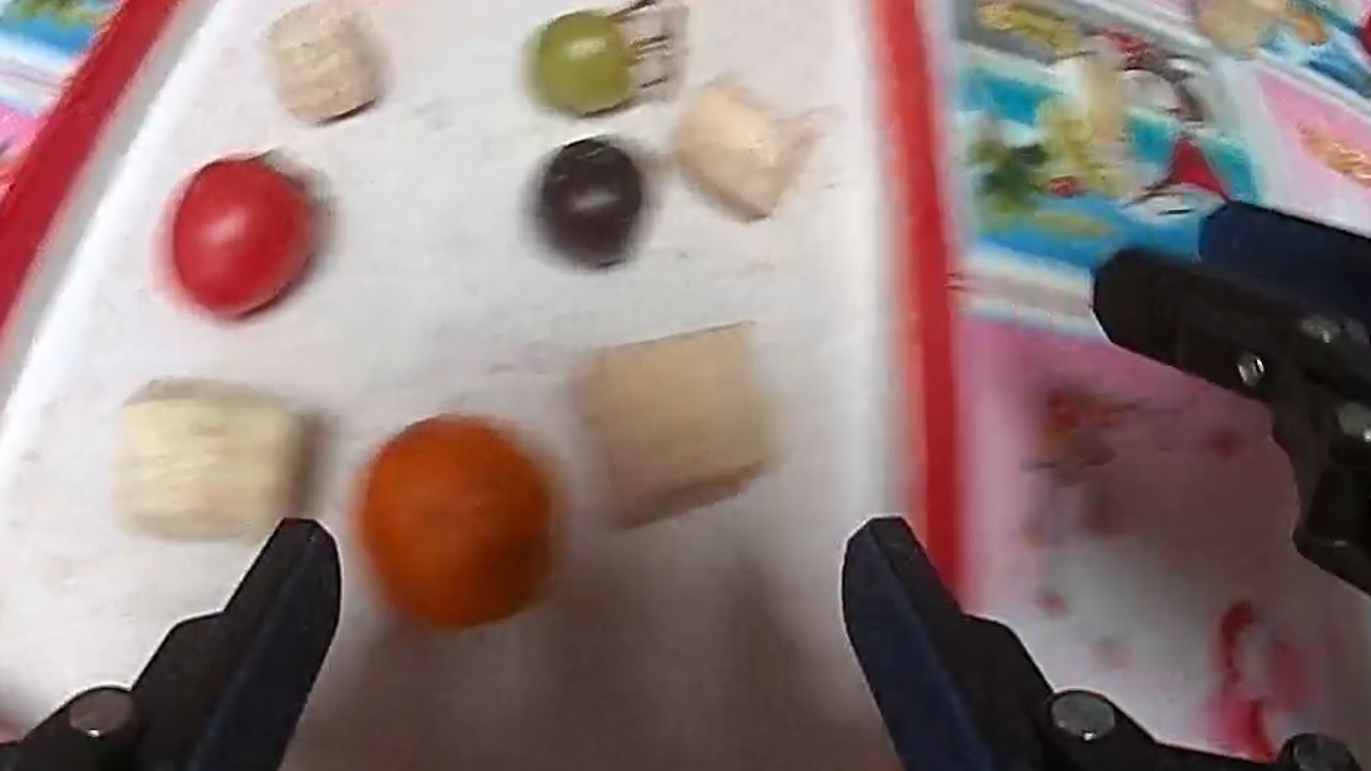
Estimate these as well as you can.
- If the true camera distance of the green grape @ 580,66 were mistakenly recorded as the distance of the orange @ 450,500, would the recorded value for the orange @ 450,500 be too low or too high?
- Too high
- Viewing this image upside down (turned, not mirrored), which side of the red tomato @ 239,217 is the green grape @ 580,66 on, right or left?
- Left
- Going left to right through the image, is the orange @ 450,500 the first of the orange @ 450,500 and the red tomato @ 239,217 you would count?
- No
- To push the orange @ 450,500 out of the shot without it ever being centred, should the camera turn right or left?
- Right
